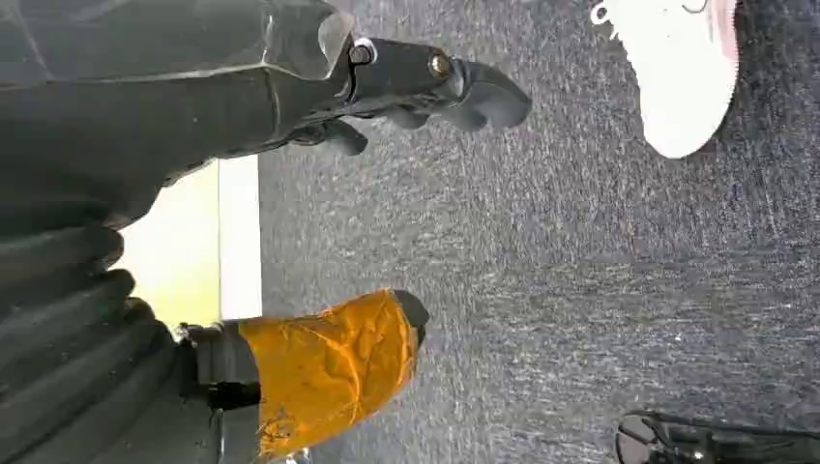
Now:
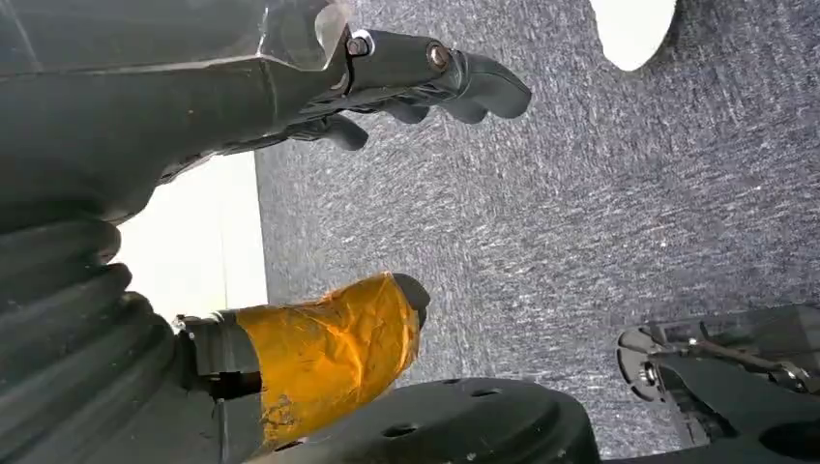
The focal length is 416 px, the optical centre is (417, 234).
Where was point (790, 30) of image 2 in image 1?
out of view
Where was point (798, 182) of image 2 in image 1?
out of view
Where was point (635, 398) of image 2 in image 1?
out of view
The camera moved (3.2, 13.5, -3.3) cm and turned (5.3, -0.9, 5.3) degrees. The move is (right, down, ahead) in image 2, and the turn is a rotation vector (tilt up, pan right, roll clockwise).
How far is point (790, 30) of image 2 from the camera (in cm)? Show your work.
Match in image 1: out of view, so can't triangulate
Depth ≈ 46.2 cm
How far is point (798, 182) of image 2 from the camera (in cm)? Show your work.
Match in image 1: out of view, so can't triangulate
Depth ≈ 45.3 cm
